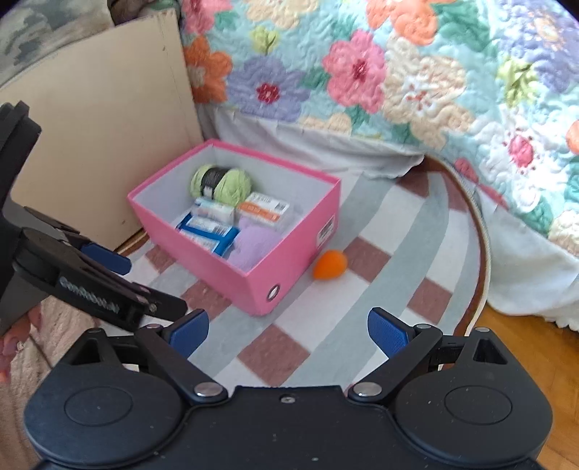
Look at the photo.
Judging by eye, the surface at (314, 339) is 338 mm from the camera.
Of the two, the surface at (347, 186) and the surface at (209, 371), the farther is the surface at (347, 186).
The camera is separated from the surface at (269, 144) by 535 mm.
The actual distance between the surface at (313, 358) and the surface at (63, 245) is close to 296 mm.
